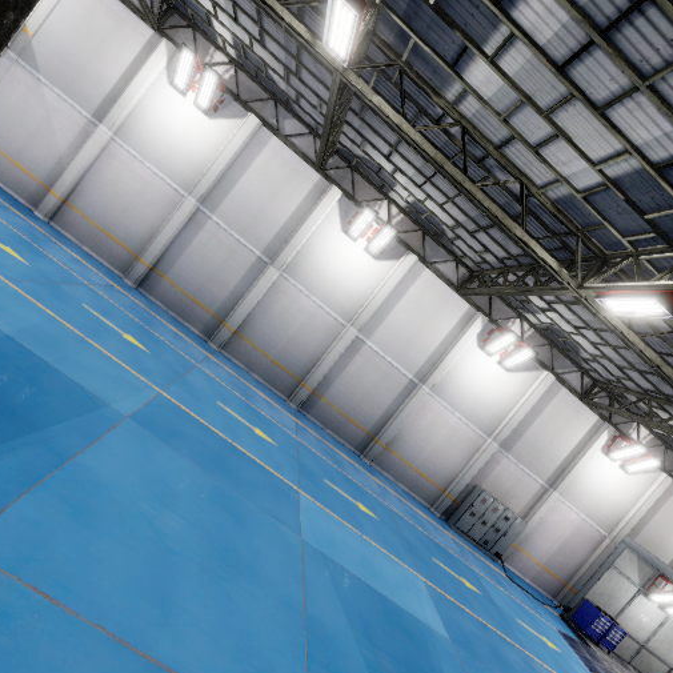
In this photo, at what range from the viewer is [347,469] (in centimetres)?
1497

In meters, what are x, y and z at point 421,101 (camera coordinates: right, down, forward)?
(2.05, -5.63, 10.54)

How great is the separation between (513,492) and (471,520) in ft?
8.25

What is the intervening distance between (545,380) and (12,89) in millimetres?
23649

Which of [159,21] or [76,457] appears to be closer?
[76,457]

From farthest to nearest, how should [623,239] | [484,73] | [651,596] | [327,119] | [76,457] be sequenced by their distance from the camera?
1. [651,596]
2. [327,119]
3. [623,239]
4. [484,73]
5. [76,457]

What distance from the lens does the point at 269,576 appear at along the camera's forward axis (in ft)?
21.0

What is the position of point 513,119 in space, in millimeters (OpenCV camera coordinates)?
(3588, -4386, 8873)

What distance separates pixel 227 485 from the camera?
313 inches

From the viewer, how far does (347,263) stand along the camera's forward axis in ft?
57.3

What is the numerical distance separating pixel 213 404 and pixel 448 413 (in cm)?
1101

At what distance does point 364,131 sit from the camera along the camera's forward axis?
46.0 ft

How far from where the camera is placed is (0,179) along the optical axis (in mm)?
15820

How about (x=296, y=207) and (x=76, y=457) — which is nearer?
(x=76, y=457)

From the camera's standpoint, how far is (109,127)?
52.0 feet

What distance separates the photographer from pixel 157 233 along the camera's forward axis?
645 inches

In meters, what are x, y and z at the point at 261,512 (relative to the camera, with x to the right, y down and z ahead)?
(-1.43, 3.37, 7.99)

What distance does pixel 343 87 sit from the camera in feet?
36.0

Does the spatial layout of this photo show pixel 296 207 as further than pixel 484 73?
Yes

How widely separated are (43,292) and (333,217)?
10606mm

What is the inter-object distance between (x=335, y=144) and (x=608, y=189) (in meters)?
9.96

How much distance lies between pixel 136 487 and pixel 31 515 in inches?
66.4

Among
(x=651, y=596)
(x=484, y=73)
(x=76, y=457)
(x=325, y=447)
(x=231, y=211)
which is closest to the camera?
(x=76, y=457)
